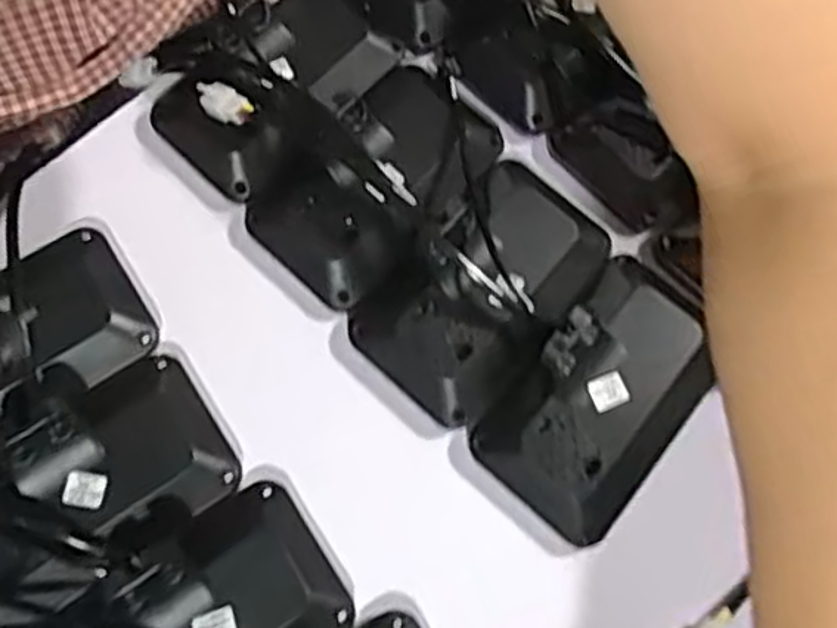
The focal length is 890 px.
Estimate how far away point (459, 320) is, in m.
0.50
